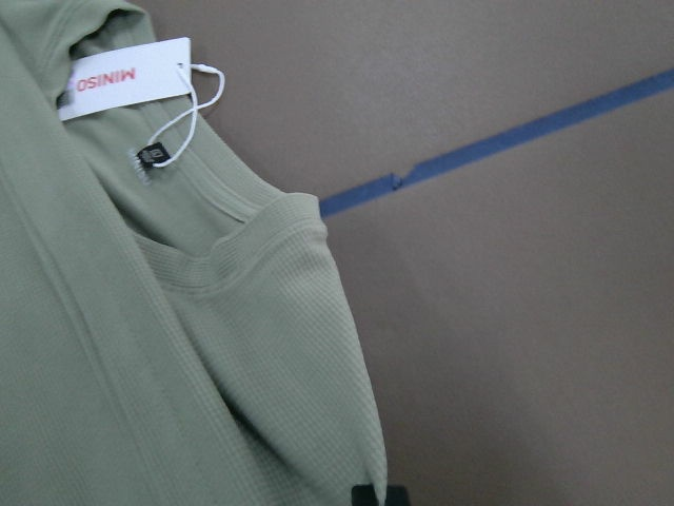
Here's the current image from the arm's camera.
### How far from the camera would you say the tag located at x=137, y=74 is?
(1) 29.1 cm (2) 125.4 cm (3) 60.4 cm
1

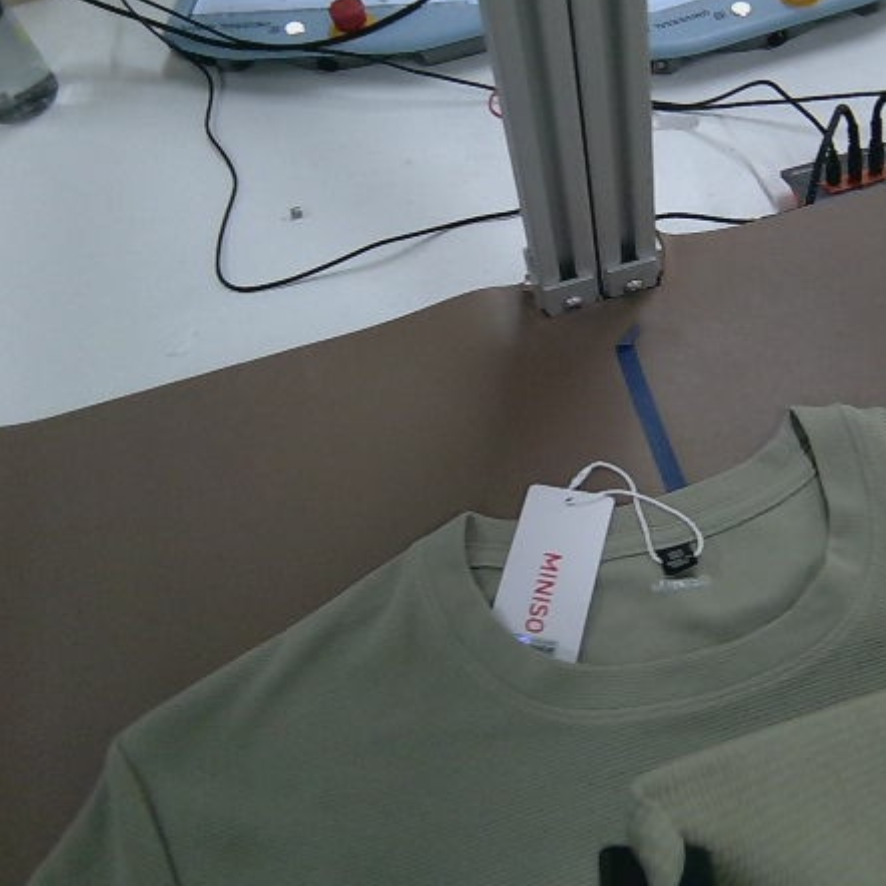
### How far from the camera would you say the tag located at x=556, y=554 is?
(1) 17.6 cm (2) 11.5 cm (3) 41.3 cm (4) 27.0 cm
3

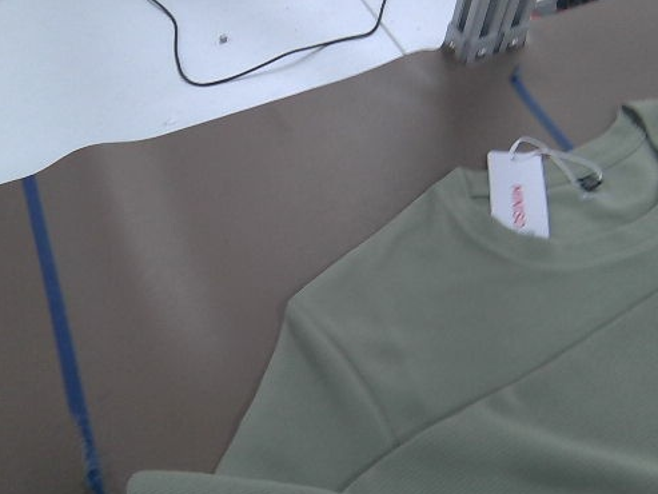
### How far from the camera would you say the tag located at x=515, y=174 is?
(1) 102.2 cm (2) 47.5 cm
2

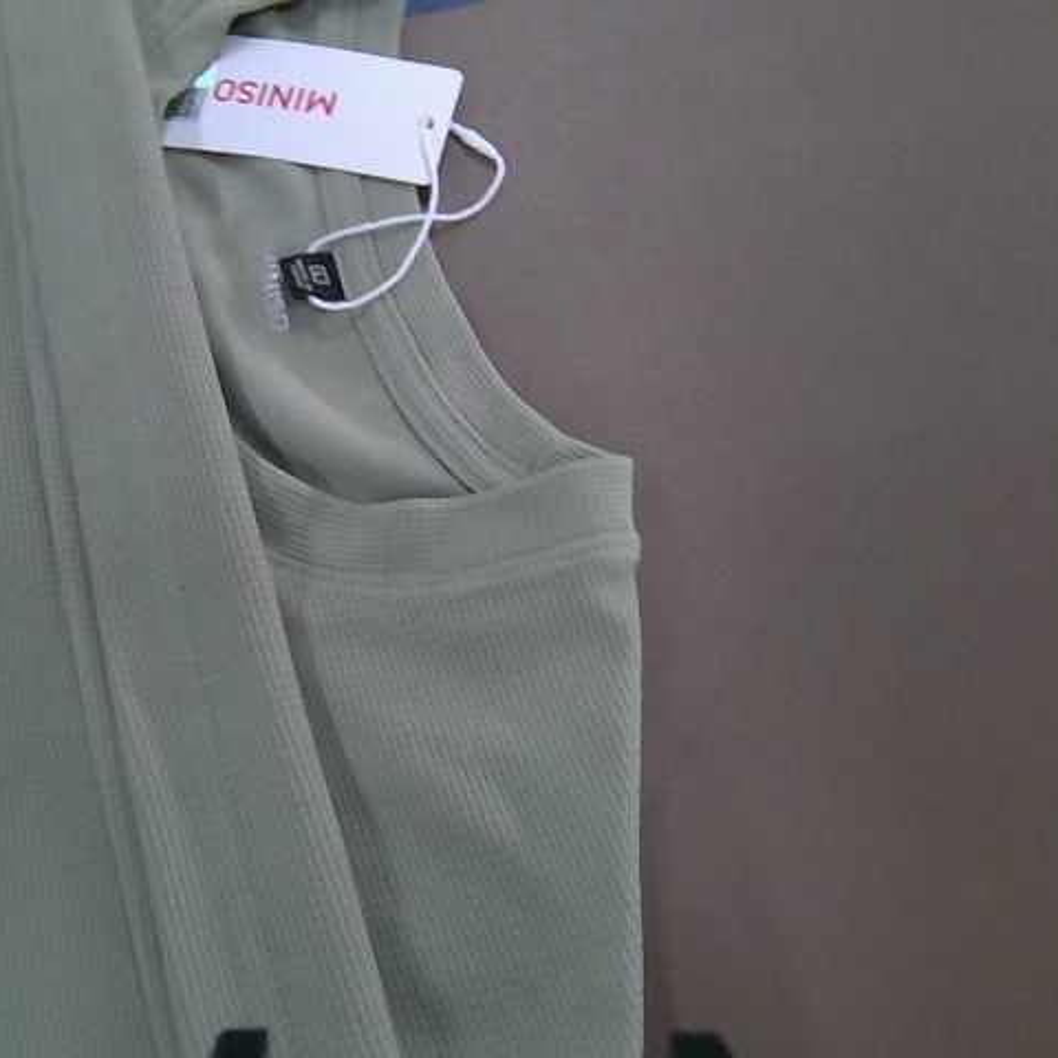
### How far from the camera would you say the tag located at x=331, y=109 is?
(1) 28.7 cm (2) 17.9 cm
1

